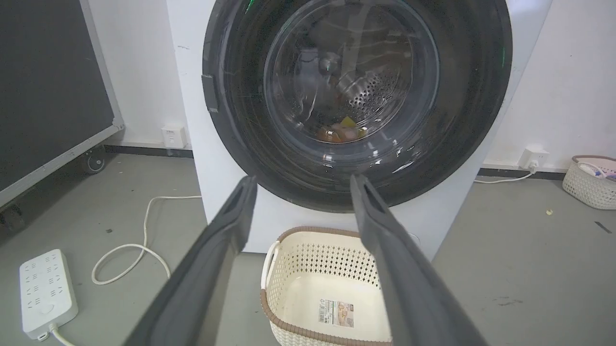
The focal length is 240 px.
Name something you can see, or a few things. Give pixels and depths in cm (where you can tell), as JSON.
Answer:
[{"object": "washing machine", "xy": [212, 182], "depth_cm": 53.4}, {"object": "cream perforated basket", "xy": [274, 249], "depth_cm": 51.2}, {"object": "white power strip", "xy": [46, 288]}]

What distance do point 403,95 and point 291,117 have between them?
224 mm

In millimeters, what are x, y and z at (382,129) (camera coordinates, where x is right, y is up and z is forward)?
(158, 80, 489)

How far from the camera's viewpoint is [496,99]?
1.210 ft

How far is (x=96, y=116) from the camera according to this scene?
0.925 metres

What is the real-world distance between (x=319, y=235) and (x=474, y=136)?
386 mm

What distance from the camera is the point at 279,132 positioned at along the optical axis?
18.94 inches

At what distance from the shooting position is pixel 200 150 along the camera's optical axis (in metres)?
0.492

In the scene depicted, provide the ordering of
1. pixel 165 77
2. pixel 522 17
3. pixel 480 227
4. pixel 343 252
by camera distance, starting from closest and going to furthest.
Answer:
pixel 522 17 < pixel 343 252 < pixel 480 227 < pixel 165 77

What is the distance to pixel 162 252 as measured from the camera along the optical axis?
67.7 centimetres

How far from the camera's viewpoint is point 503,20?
1.029ft

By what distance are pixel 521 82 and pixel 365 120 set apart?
2.916ft

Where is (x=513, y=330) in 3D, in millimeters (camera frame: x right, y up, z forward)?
(496, -391, 529)

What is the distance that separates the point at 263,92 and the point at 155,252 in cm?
57.9

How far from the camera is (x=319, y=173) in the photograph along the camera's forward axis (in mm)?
486

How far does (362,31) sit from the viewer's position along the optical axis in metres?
0.395

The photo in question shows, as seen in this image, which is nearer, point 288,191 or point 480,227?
point 288,191

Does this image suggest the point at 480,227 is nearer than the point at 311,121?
No
